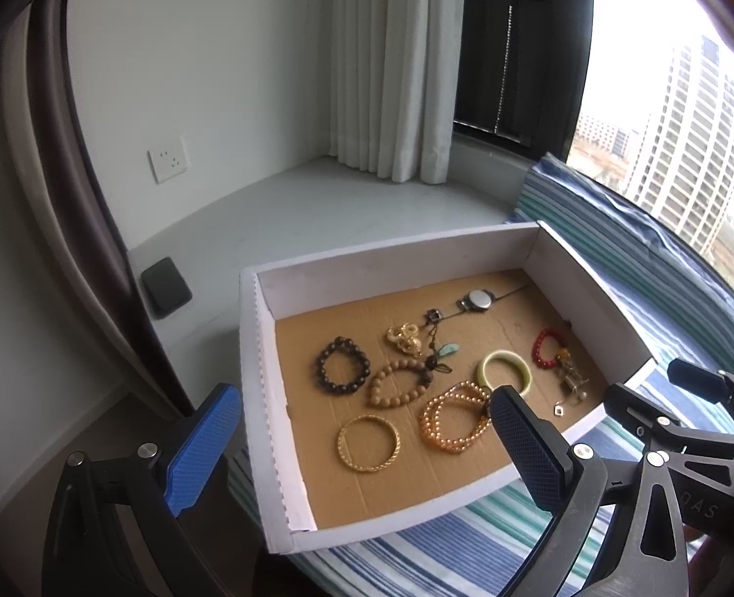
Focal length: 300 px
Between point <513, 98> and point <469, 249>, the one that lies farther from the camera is point <513, 98>.
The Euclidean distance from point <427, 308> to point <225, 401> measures 35.5 centimeters.
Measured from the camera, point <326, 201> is 64.7 centimeters away.
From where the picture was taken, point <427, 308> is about 42.2 centimeters away.
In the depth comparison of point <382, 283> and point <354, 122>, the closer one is point <382, 283>.
